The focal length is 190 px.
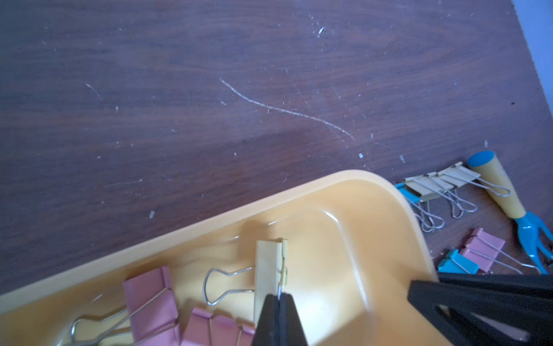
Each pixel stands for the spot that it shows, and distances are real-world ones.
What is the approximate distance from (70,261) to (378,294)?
234 mm

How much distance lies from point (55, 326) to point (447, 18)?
50.8 centimetres

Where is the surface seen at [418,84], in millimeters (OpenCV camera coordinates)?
(179, -119, 244)

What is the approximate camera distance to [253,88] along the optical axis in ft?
0.576

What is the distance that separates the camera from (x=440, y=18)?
0.272m

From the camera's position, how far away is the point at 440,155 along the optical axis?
242mm

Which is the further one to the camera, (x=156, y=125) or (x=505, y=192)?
(x=505, y=192)

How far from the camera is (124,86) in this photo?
144mm

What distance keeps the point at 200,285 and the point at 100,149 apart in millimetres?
113

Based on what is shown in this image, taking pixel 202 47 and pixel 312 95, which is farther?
pixel 312 95

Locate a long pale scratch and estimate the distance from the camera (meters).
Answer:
[285,111], 0.183 meters

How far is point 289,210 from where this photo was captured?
6.63 inches

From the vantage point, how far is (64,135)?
130 mm

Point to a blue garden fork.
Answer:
(505, 195)

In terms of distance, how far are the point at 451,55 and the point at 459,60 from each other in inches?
0.62

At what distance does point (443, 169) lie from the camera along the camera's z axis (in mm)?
240

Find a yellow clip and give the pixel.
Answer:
[269,270]

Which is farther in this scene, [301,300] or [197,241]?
[301,300]

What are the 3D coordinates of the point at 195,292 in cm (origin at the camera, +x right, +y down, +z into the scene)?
(-5.8, 7.1, 13.9)

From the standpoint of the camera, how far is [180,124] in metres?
0.153
